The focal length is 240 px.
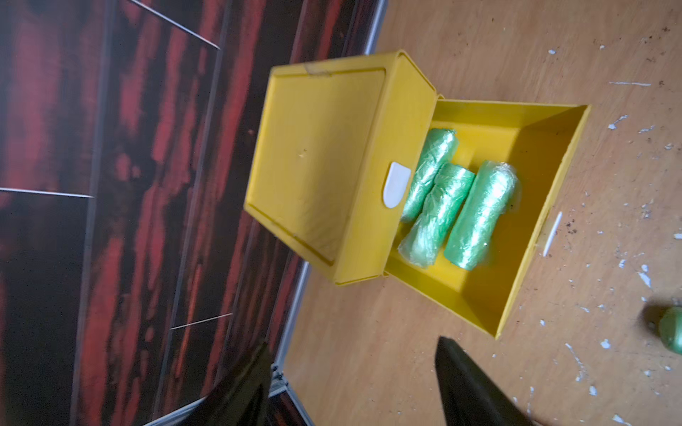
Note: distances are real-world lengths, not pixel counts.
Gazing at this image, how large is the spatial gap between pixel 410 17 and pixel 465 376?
52.4 cm

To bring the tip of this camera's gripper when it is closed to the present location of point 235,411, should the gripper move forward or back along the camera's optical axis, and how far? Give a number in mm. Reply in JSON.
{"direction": "back", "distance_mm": 30}

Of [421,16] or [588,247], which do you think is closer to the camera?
[588,247]

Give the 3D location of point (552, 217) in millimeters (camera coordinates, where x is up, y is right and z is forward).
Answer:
(-2, 241, 284)

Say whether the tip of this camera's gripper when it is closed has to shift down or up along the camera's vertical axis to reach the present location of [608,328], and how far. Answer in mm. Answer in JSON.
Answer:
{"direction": "down", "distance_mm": 60}

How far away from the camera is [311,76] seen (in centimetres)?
24.3

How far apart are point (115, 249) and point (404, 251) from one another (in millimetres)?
392

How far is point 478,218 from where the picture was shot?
0.775ft

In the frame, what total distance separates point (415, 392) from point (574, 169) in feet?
1.195

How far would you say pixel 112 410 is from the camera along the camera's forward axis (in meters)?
0.409

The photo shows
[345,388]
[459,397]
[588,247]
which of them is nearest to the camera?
[459,397]

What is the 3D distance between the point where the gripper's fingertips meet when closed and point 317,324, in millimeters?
481

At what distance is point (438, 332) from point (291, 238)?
0.268 m

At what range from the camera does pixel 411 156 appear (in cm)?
22.6

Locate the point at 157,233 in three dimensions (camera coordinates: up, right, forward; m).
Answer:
(-0.025, -0.290, 0.359)

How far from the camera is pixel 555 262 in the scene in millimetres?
280

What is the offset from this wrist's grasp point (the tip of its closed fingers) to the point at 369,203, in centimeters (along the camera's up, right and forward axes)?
(6.0, 1.7, 11.1)

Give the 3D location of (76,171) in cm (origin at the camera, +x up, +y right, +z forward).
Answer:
(4.9, -31.9, 27.9)

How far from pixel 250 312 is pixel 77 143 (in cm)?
40.1

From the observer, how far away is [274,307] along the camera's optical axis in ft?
1.940

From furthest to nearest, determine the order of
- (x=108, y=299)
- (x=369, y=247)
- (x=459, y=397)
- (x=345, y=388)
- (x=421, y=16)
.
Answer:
(x=345, y=388)
(x=421, y=16)
(x=108, y=299)
(x=369, y=247)
(x=459, y=397)

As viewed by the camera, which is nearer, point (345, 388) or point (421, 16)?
point (421, 16)

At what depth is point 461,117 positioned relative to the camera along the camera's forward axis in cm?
27.0

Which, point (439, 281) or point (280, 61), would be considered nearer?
point (439, 281)

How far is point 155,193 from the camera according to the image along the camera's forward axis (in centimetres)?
33.9

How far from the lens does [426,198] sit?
273mm

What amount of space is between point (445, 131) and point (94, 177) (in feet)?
1.380
